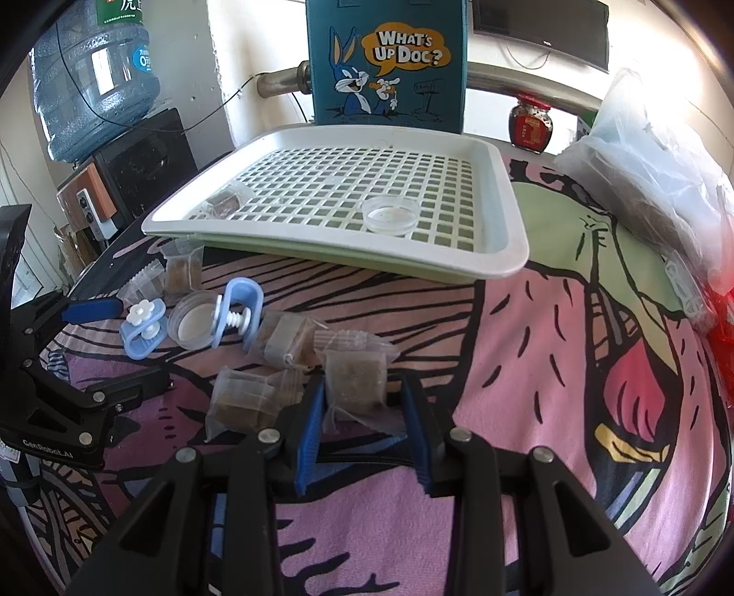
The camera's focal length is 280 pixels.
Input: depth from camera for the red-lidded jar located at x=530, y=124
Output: Close to 33.7 centimetres.
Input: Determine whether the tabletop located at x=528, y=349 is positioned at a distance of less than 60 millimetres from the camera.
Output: no
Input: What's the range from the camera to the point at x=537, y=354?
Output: Its depth is about 13.3 centimetres.
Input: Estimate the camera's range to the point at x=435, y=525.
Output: 8.6 centimetres or so.
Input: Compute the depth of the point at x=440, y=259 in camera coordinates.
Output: Looks like 13.3 centimetres.
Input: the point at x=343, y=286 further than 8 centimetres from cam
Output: yes
